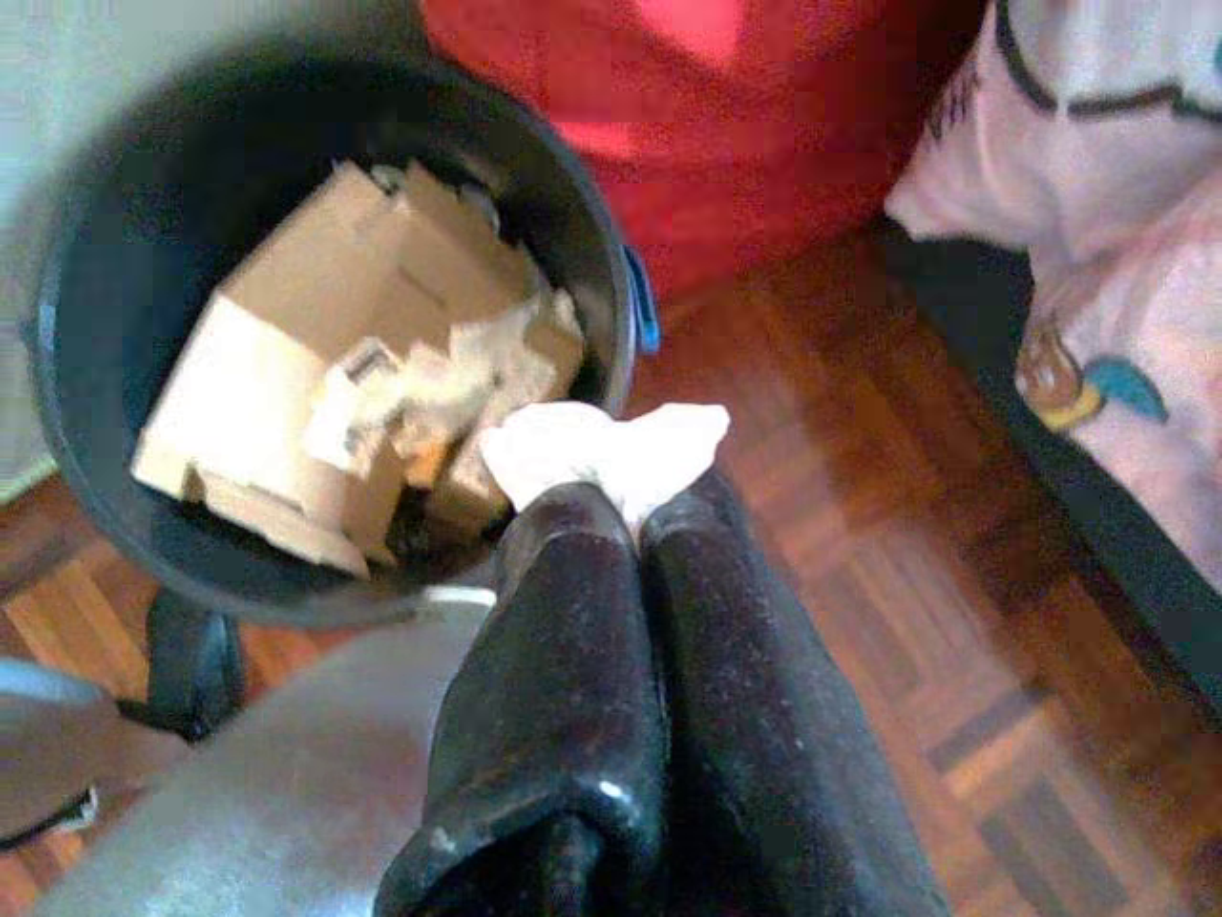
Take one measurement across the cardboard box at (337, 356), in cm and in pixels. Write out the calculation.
Physical span ≈ 23.3 cm
Opposite edges: (251, 528), (429, 177)
Span in the image = sqrt((429 - 251)^2 + (528 - 177)^2) = 394 px
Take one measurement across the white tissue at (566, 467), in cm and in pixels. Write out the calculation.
Physical span ≈ 2.6 cm
Opposite edges: (487, 465), (702, 471)
Span in the image = sqrt((702 - 487)^2 + (471 - 465)^2) = 215 px
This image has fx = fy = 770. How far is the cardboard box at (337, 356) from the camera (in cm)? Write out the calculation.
Distance = focal length * physical span / span in the image = 770 * 23.3 / 394 = 45.5 cm
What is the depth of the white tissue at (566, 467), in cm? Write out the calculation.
Distance = focal length * physical span / span in the image = 770 * 2.6 / 215 = 9.3 cm
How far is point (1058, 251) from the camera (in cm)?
40.3
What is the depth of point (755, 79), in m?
0.393
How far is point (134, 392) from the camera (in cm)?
43.8
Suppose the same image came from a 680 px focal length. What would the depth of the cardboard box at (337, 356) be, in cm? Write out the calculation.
Distance = focal length * physical span / span in the image = 680 * 23.3 / 394 = 40.2 cm
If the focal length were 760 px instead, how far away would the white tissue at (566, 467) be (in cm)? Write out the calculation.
Distance = focal length * physical span / span in the image = 760 * 2.6 / 215 = 9.2 cm
